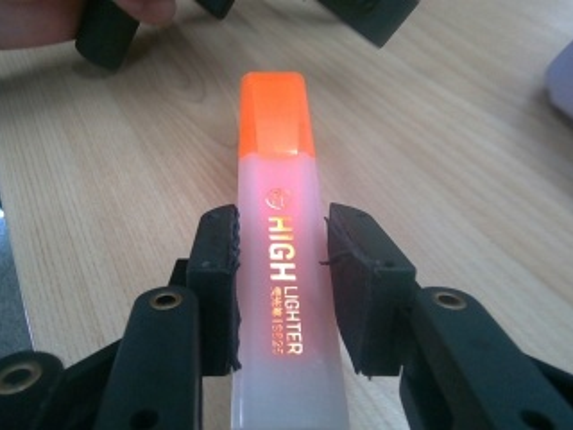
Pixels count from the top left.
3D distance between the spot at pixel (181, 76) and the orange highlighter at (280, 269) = 14.6 cm.
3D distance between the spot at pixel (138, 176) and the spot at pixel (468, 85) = 15.7 cm.
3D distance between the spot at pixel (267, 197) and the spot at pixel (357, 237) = 2.7 cm.
